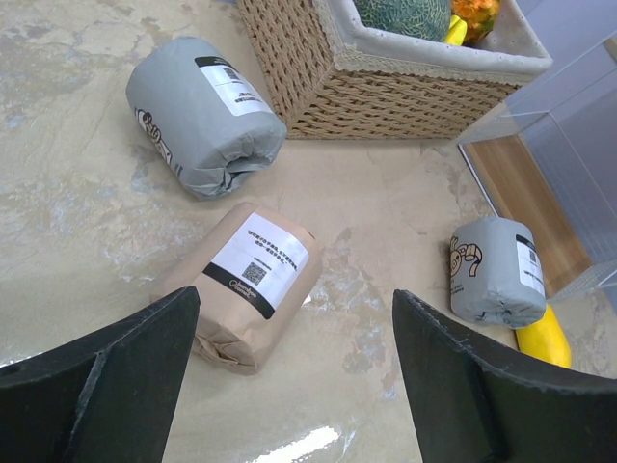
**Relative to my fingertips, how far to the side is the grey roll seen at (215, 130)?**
Left: 7.6 cm.

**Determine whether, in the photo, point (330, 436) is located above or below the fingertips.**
Below.

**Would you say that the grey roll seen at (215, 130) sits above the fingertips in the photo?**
Yes.

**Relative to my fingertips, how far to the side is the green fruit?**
Right: 11.6 cm.

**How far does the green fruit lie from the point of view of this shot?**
Roughly 38.5 cm.

